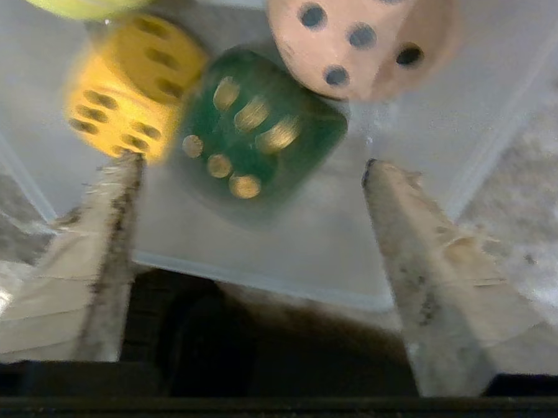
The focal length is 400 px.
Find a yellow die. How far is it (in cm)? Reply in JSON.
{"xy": [133, 86], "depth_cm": 15.0}
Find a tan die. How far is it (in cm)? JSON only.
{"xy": [359, 30], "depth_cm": 11.3}
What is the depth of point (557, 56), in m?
0.154
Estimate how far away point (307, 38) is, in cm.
11.9
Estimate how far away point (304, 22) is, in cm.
11.6
